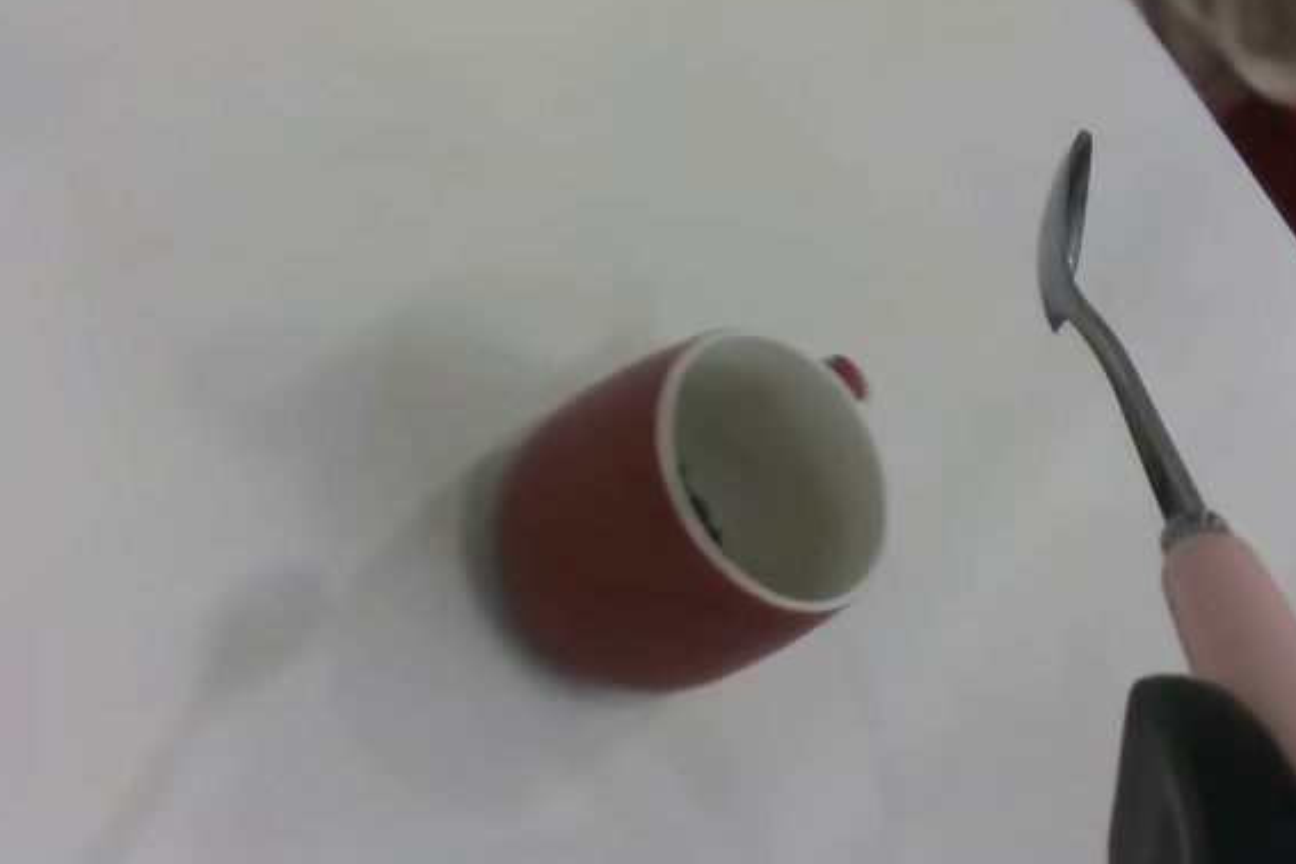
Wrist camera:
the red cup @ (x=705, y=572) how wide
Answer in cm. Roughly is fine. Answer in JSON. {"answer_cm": 11}
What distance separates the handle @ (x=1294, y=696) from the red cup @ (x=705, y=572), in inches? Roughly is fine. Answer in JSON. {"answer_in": 9}
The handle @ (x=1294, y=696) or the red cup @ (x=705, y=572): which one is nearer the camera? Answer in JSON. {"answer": "handle"}
